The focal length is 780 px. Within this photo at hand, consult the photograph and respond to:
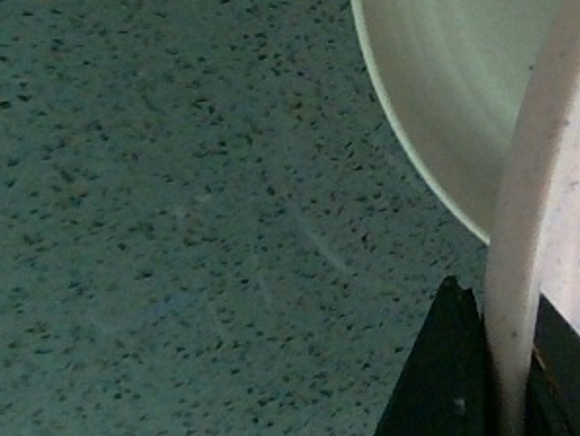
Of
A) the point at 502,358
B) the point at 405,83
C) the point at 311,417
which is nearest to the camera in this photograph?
the point at 502,358

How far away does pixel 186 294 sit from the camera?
23.0cm

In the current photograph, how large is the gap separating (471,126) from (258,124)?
6.2 centimetres

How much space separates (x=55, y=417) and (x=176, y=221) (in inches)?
2.45

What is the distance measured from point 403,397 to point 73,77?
16.5 cm

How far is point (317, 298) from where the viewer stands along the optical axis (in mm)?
235

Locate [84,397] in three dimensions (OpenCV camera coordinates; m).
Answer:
(-0.055, 0.049, 0.231)

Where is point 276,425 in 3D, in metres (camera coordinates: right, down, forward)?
(-0.003, 0.061, 0.240)

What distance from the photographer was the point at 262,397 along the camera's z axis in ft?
0.781

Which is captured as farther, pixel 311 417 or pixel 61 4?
pixel 311 417

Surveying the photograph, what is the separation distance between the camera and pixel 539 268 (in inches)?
3.28

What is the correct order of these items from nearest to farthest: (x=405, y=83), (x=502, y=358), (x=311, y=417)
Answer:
1. (x=502, y=358)
2. (x=405, y=83)
3. (x=311, y=417)

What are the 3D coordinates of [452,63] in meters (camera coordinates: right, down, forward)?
(0.047, -0.044, 0.219)

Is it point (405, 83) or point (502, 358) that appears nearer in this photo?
point (502, 358)

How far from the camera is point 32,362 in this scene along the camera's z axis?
22.8 centimetres

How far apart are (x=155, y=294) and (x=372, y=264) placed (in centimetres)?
6.2

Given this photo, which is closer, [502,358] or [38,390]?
[502,358]

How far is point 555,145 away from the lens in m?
0.079

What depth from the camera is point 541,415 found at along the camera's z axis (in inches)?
2.94

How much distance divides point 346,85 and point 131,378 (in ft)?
0.336

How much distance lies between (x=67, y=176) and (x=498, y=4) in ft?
0.429

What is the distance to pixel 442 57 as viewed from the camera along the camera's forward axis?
0.218 meters

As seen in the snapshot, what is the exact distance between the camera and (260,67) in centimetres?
22.2
